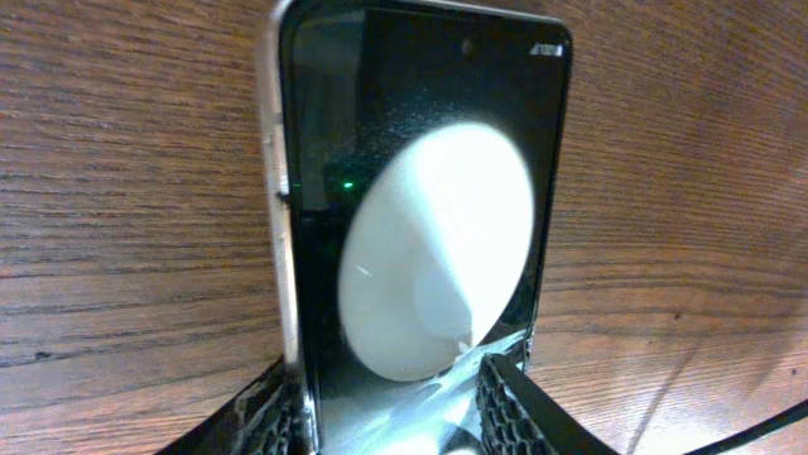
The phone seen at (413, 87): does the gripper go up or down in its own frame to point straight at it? Up.
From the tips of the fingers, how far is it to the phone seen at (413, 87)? About 6.3 cm.
